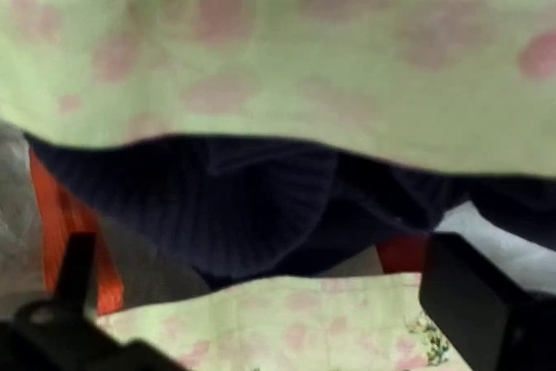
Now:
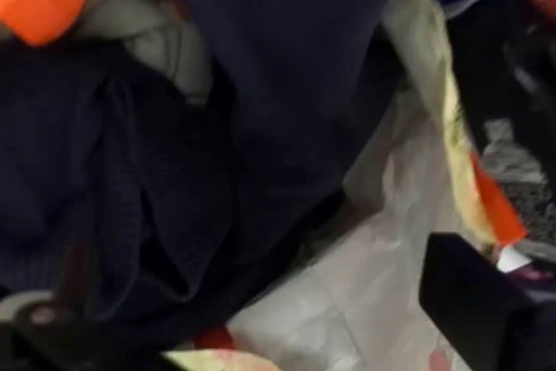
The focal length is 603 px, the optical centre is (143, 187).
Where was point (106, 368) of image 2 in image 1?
on the gripper
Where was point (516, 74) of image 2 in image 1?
out of view
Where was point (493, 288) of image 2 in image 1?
on the gripper
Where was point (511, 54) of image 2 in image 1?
out of view
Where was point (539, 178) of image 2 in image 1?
out of view
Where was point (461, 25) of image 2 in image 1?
out of view
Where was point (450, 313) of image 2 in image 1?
on the gripper
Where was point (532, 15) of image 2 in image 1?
out of view
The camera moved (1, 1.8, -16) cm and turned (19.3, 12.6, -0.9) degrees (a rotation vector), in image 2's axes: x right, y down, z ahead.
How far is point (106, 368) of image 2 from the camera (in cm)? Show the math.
Same point in image 1: it moves with the camera, so can't triangulate
Depth ≈ 9.2 cm
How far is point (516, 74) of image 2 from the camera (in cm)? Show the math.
Same point in image 1: out of view, so can't triangulate
Depth ≈ 37.4 cm
